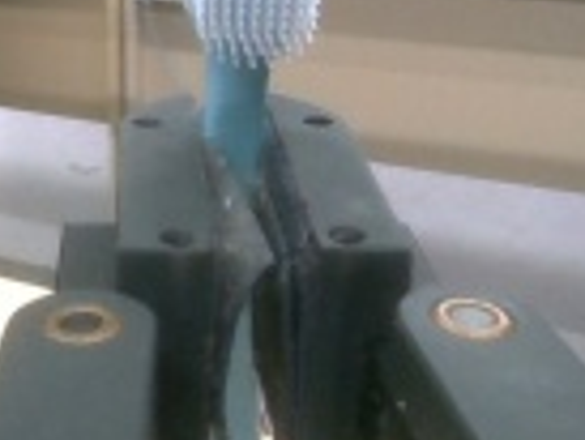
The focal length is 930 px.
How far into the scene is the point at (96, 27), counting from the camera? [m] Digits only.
1.660
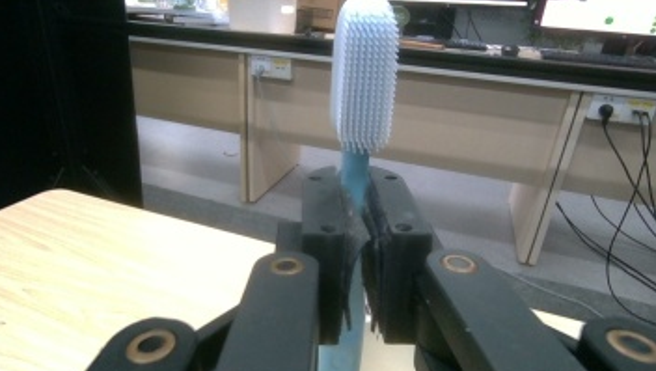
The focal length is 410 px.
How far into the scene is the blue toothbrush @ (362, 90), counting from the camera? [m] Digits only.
0.081
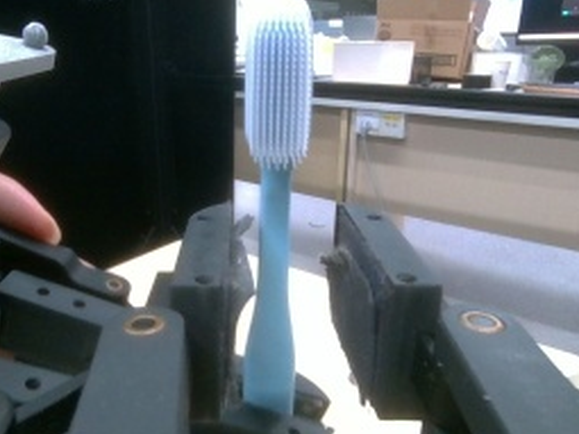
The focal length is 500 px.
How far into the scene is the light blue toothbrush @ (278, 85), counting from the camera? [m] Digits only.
0.083
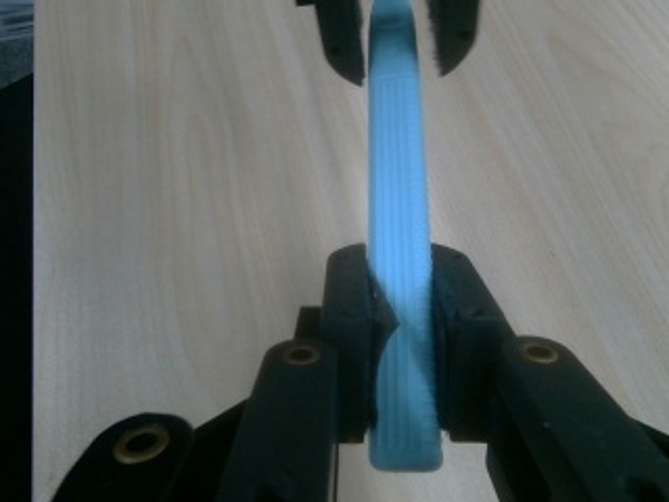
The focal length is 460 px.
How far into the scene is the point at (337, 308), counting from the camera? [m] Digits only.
0.074
